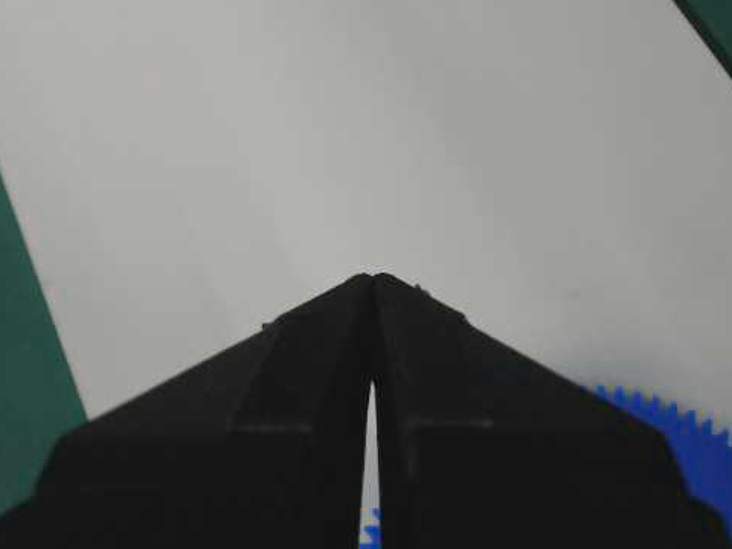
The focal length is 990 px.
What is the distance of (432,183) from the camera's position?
1.027ft

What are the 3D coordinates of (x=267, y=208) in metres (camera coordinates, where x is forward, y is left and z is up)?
(0.318, 0.031, 0.021)

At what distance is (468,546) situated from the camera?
7.0 centimetres

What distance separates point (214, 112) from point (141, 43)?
0.042 m

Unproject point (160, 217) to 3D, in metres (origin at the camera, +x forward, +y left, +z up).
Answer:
(0.322, 0.066, 0.019)

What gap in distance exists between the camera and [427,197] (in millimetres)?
311

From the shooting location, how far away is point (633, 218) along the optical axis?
0.299 metres

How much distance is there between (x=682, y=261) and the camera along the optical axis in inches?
11.48

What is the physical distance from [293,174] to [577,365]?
10.9 centimetres

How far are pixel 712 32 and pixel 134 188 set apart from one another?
20.1 centimetres

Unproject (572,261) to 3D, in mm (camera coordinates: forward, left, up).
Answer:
(297, -62, 4)

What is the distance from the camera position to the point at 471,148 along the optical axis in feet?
1.036

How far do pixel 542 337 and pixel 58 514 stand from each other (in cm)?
22.9

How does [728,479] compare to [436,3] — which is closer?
[728,479]

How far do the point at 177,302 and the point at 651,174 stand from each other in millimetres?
152

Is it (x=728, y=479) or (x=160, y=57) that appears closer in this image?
(x=728, y=479)

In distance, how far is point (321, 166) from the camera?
0.321 meters

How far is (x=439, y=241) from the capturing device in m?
0.305

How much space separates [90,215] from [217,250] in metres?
0.046

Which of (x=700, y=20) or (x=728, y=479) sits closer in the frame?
(x=728, y=479)

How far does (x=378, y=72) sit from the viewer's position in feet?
1.087
